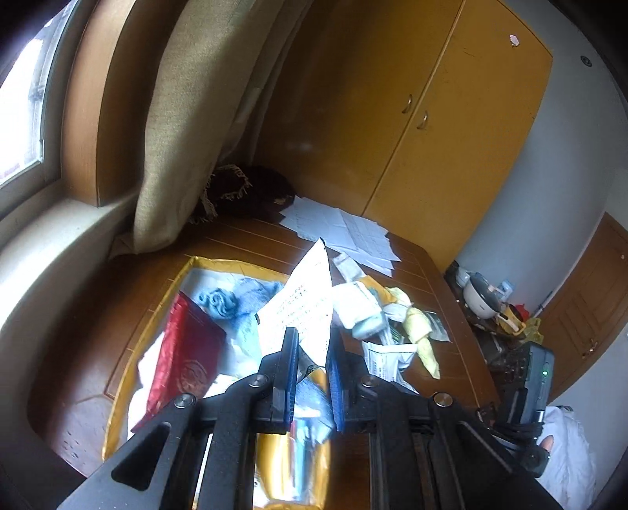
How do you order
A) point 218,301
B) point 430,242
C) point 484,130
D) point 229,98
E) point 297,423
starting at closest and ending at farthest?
point 297,423, point 218,301, point 229,98, point 484,130, point 430,242

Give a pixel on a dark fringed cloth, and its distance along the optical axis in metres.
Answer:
(243, 192), 0.513 metres

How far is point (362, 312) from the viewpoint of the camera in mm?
345

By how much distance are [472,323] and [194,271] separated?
4.464ft

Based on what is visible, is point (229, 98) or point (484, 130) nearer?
point (229, 98)

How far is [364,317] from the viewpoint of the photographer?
1.122 feet

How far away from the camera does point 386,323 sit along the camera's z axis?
1.123ft

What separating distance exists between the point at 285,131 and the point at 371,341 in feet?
1.955

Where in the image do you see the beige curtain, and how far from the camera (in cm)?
(188,137), 24.8 cm

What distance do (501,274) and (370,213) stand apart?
1586 mm

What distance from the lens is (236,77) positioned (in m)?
0.277

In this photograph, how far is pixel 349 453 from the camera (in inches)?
8.43

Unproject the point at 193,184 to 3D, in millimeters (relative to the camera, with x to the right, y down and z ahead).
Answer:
(-181, -134, 329)

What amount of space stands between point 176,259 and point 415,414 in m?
0.382

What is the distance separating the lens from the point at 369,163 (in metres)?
0.659

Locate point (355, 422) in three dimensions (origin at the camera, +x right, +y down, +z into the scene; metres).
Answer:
(0.014, 0.045, 0.061)

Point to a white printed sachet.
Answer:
[302,306]

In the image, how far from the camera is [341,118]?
0.582 meters

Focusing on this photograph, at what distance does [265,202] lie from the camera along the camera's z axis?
0.598 meters

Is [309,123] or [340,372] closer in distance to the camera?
[340,372]
